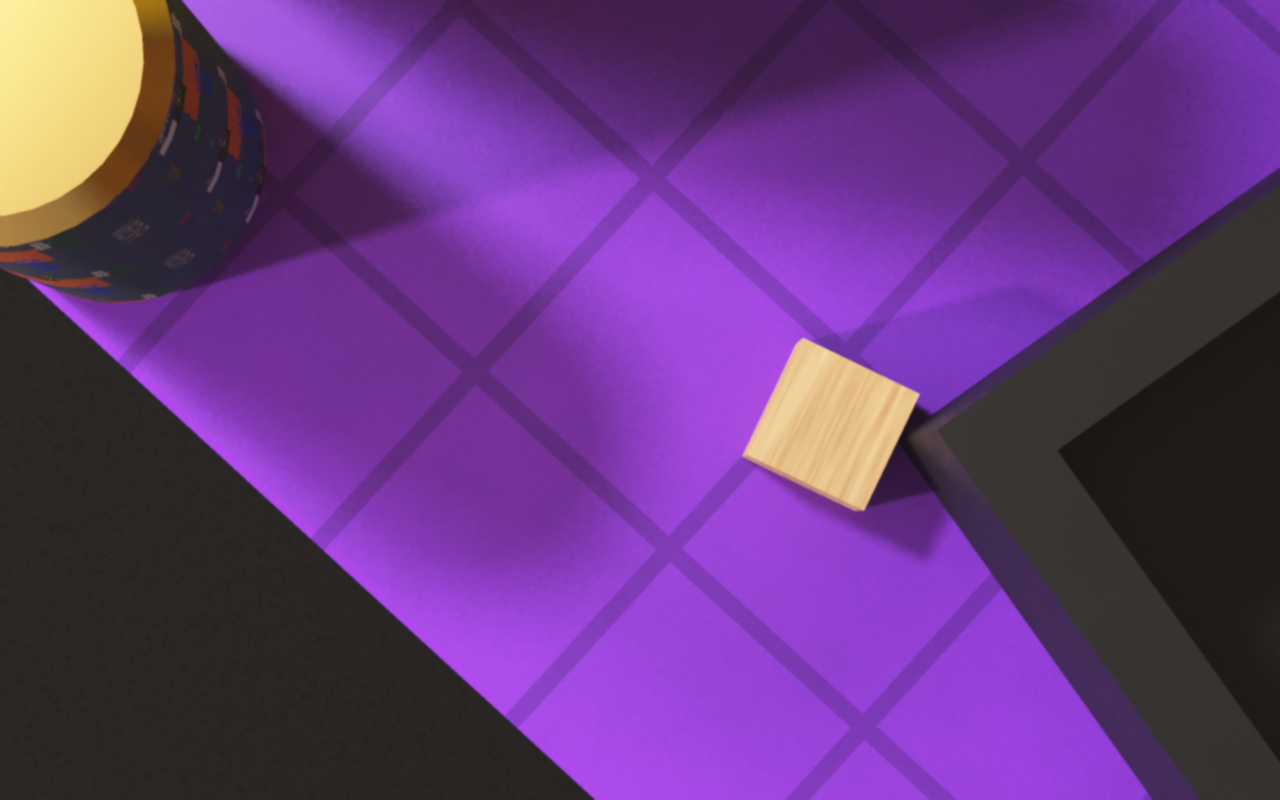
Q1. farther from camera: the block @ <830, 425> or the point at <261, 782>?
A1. The point at <261, 782>.

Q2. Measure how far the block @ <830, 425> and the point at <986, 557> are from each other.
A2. 3.8 cm.

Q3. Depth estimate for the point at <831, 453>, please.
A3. 58.4 cm.

